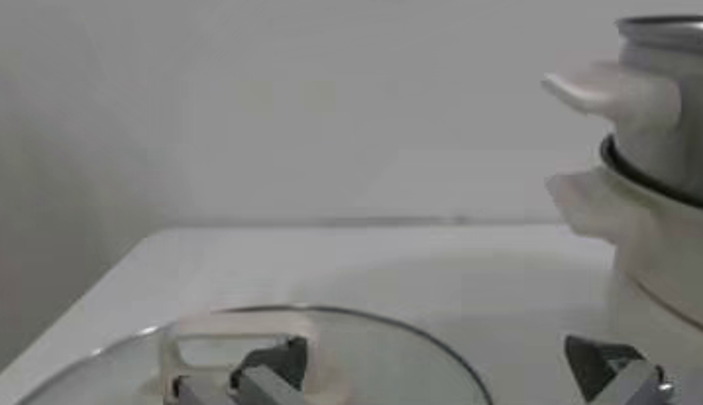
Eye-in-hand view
* **straight-line distance the surface at (517, 303) to the surface at (487, 211):** 7.3 in
* **depth of the surface at (660, 278):** 11.1 in
* **the surface at (517, 303) depth (from camera):** 19.8 in
